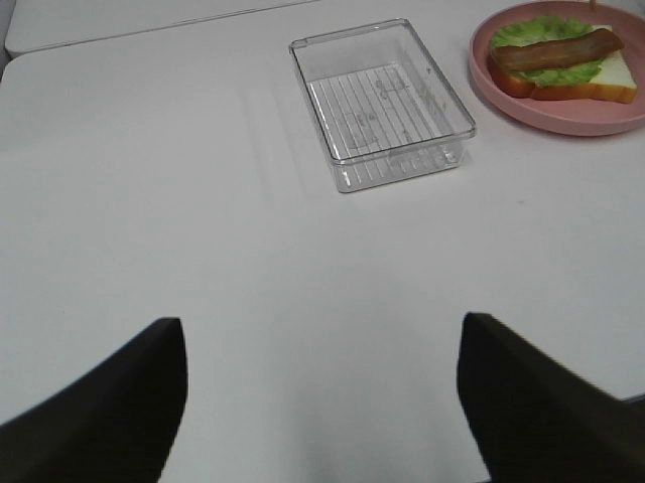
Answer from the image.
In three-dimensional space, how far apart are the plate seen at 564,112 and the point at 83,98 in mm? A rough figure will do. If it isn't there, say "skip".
~525 mm

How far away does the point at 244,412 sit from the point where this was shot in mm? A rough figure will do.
~347 mm

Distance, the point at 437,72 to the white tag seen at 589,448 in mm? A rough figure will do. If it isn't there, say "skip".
skip

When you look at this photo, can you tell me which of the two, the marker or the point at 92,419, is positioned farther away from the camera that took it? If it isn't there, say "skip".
skip

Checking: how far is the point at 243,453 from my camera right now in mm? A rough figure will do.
~331 mm

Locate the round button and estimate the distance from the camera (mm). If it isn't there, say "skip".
skip

